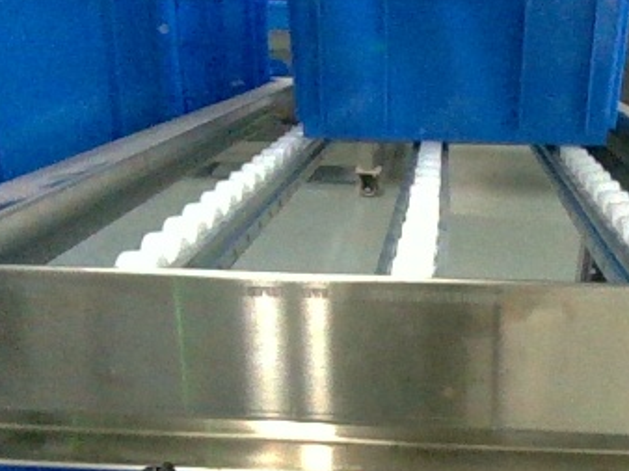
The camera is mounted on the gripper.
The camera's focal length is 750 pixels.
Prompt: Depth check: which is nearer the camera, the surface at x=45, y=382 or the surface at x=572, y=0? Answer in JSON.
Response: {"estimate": "surface at x=45, y=382"}

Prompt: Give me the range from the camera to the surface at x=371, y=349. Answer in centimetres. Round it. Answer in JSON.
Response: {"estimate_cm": 31}

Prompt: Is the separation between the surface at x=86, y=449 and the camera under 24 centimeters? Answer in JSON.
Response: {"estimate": false}

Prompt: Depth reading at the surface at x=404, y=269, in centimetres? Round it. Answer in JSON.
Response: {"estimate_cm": 40}

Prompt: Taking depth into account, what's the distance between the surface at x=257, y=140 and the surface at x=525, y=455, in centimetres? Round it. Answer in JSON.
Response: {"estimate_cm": 68}

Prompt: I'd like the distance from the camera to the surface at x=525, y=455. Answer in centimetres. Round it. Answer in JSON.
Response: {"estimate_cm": 31}

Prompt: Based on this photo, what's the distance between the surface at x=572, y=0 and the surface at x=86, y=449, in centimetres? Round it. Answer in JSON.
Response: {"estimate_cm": 59}

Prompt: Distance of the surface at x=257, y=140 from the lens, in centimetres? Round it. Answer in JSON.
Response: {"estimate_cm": 93}

